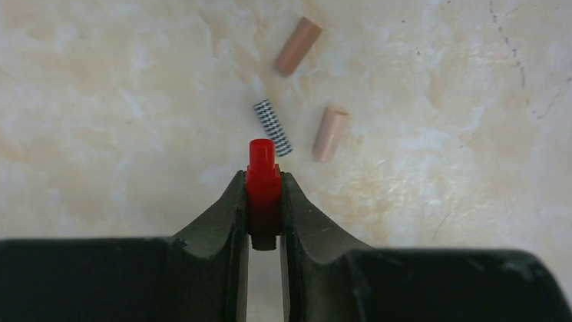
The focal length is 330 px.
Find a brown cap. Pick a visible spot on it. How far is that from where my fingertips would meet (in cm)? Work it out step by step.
Where the fingertips would meet: at (265, 182), depth: about 14.9 cm
Brown cap: at (306, 33), depth: about 17.8 cm
Ahead = object depth - fingertip depth = 17.8 - 14.9 = 2.9 cm
Right of the fingertips: about 2.2 cm
Down from the fingertips: about -7.6 cm
Total distance = sqrt(ahead^2 + right^2 + down^2) = sqrt(2.9^2 + 2.2^2 + (-7.6)^2) = 8.4 cm
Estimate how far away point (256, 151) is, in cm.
11.2
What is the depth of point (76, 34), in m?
0.218
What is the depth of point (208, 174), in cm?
22.5
